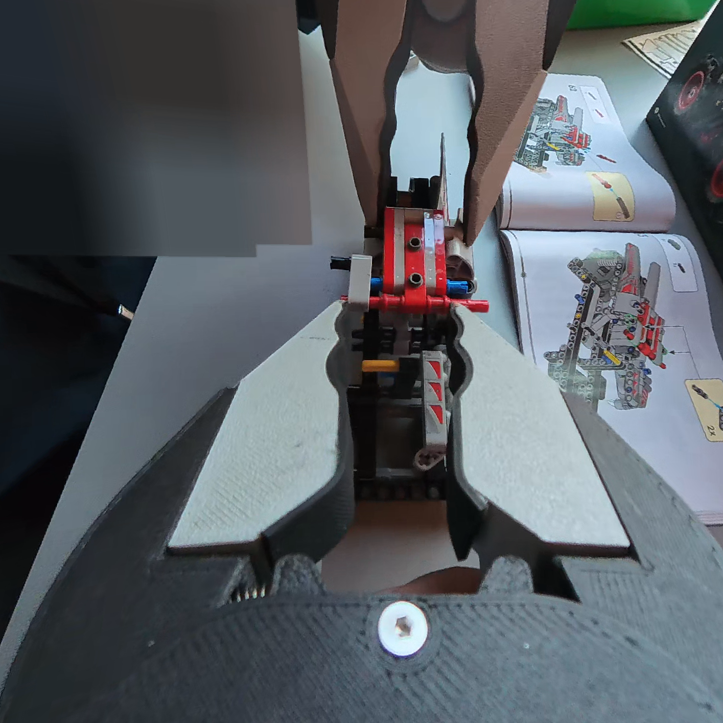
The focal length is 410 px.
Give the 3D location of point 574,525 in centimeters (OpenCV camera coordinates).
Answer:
(3.5, 2.6, 6.4)

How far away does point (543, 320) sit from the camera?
0.798ft

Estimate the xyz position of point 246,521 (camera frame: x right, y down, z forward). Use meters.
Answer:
(-0.018, 0.025, 0.069)

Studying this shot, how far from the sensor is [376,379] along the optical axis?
186 mm

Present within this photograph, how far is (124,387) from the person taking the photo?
0.234 meters

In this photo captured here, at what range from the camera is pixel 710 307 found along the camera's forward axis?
0.250m

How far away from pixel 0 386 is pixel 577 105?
45.5cm

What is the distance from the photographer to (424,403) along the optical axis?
155mm

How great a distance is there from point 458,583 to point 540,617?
0.158 meters

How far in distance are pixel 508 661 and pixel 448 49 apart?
0.722 feet

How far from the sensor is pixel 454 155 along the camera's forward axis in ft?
1.021

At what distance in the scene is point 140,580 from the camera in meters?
0.063

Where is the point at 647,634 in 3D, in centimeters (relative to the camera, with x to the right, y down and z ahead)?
(3.7, 3.5, 5.1)

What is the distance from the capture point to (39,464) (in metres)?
0.258

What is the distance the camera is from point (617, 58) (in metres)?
0.372

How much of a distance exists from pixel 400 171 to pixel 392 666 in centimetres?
31.3
